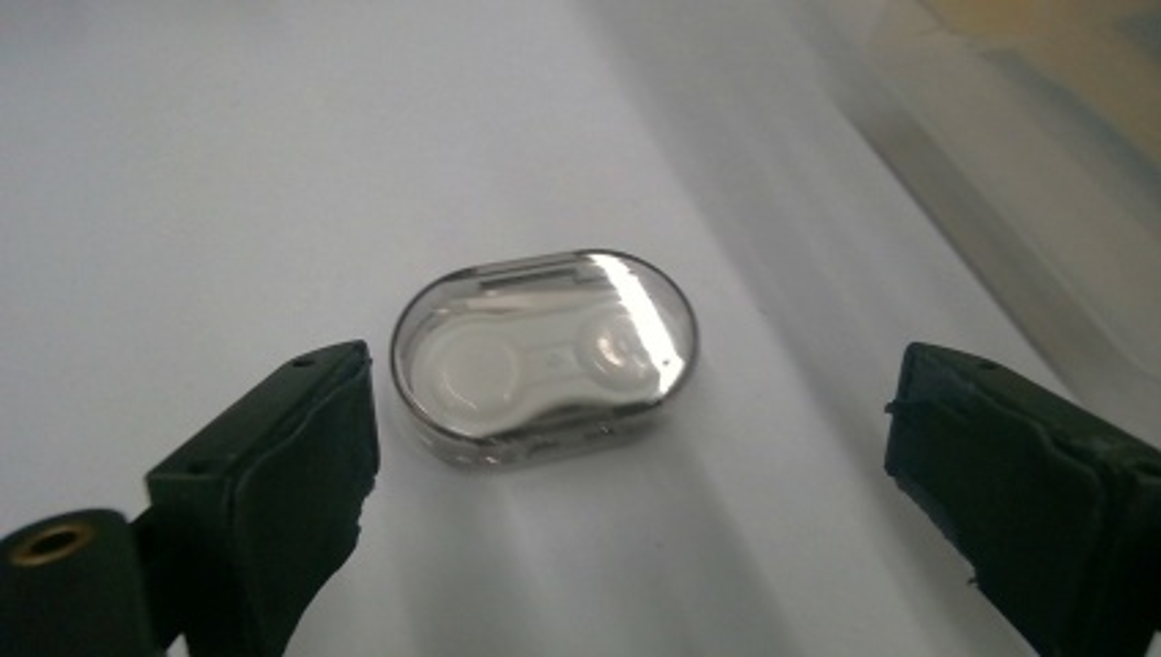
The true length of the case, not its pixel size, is 6.9 cm.
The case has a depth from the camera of 13.6 cm.
